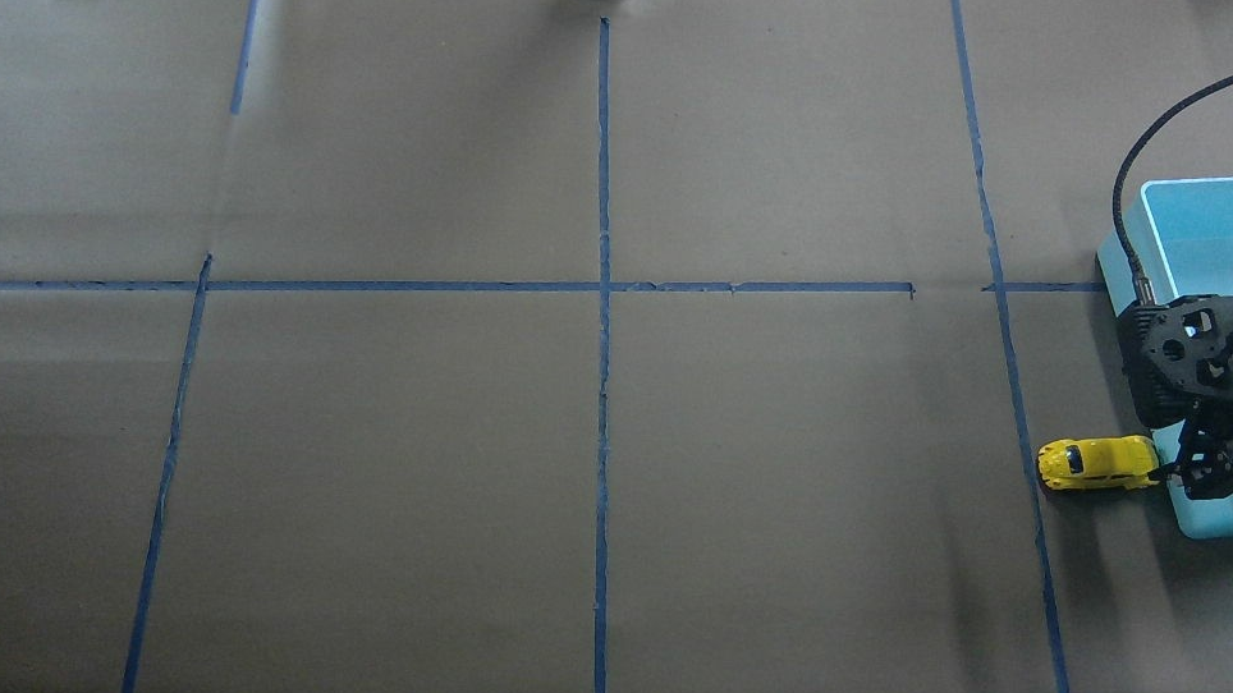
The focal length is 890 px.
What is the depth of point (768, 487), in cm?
82.7
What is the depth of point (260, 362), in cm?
86.4
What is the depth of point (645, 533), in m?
0.811
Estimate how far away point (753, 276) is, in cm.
90.0
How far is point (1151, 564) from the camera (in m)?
0.803
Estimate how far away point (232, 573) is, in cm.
79.3
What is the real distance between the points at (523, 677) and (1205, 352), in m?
0.568
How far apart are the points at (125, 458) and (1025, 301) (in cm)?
87.8
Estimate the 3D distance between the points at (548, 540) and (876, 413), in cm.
33.4
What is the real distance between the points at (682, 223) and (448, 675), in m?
0.495
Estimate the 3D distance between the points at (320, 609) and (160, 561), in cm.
15.1
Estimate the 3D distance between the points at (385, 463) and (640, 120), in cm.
45.5
